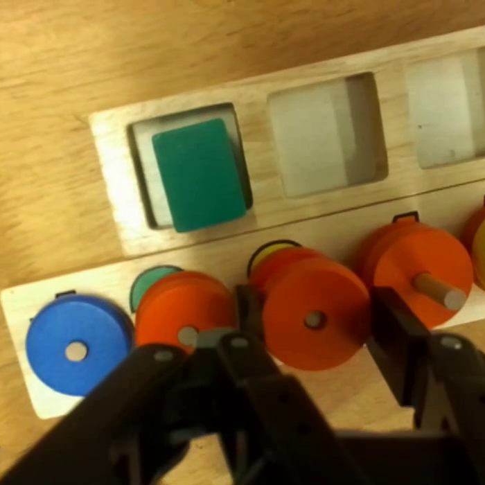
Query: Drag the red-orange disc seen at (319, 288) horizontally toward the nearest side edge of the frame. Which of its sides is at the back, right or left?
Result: left
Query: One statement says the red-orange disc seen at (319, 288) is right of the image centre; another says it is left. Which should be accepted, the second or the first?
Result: the first
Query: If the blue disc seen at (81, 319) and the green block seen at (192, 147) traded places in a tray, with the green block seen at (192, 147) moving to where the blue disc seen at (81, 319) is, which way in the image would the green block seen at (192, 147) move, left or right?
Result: left
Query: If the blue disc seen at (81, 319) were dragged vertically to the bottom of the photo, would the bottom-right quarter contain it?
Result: no
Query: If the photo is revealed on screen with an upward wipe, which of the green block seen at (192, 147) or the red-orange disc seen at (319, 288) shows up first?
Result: the red-orange disc
